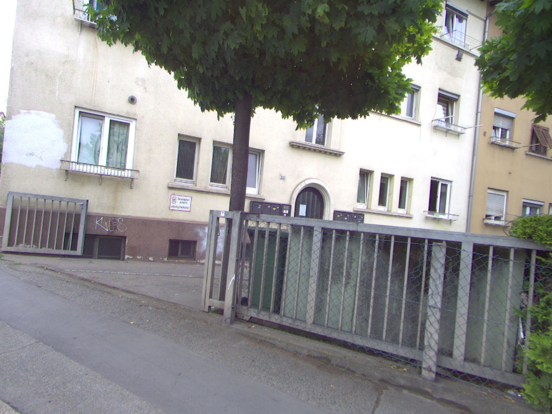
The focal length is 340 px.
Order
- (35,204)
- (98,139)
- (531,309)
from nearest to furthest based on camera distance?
1. (531,309)
2. (35,204)
3. (98,139)

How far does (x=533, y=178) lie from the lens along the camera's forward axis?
14.4 meters

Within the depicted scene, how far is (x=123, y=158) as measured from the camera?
7.44 metres

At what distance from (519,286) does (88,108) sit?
765 centimetres

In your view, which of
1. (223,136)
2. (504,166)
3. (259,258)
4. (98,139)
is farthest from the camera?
(504,166)

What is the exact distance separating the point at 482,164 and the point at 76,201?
1340cm

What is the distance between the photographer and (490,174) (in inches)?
524

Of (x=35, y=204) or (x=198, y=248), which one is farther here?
(x=198, y=248)

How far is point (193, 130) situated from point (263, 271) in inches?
147

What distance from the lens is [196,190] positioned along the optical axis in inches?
317

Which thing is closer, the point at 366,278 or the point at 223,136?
the point at 366,278

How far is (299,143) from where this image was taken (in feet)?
30.3

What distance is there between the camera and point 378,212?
35.1ft

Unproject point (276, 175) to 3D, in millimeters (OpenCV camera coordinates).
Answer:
(-5, -795, 9078)

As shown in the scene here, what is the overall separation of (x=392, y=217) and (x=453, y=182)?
313 centimetres

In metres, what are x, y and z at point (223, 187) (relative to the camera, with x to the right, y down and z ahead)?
(-1.33, -0.47, 8.58)

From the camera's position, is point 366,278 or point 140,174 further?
point 140,174

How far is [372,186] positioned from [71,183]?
816 cm

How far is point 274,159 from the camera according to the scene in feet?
29.7

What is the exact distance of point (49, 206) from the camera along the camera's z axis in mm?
6659

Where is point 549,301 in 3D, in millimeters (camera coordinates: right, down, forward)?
(2002, 671, 2592)

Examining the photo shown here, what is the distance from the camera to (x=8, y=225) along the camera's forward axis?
20.4ft

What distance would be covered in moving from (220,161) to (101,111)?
9.93ft
